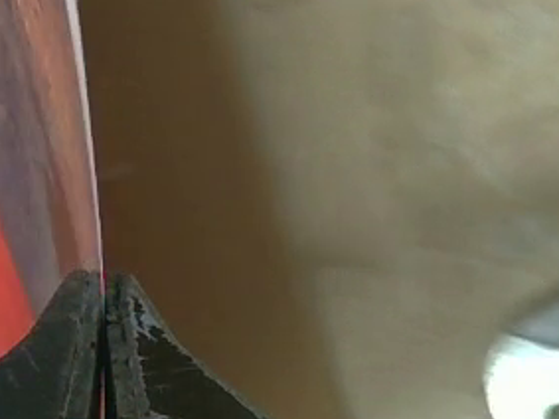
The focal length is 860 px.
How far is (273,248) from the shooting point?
27.2cm

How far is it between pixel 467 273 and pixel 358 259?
3.1cm

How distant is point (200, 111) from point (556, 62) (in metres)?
0.11

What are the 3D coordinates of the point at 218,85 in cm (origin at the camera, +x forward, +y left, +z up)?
(27.2, 2.0, 3.9)

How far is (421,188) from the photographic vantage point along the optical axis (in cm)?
24.6

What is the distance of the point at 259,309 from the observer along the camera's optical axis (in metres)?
0.28

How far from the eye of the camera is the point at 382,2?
24.3cm

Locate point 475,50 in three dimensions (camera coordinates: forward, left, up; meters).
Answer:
(0.233, -0.049, 0.042)

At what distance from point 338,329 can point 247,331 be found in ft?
0.10

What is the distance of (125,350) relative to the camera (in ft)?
0.34

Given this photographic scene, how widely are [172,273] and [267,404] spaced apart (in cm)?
5.2

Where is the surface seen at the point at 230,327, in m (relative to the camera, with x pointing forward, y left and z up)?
(0.284, 0.017, -0.038)

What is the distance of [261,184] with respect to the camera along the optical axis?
0.888ft

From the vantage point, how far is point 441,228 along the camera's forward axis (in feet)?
0.80

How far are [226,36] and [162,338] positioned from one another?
0.17m

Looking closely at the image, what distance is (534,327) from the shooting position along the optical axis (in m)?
0.23

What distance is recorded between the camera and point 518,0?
226mm

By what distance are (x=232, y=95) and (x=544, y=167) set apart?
93mm
